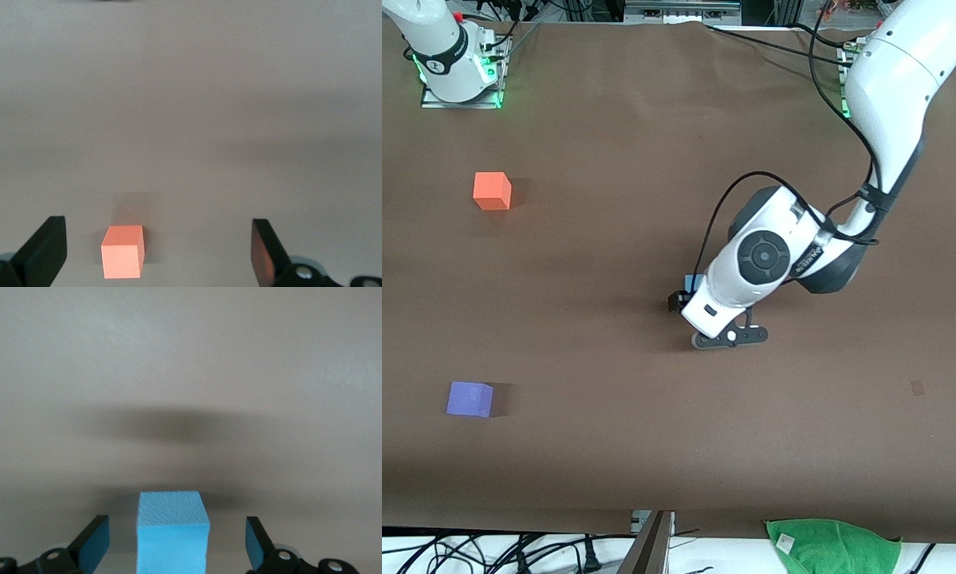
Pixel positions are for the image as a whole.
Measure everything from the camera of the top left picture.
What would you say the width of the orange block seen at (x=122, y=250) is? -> roughly 75 mm
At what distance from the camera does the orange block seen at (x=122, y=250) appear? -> roughly 515 mm
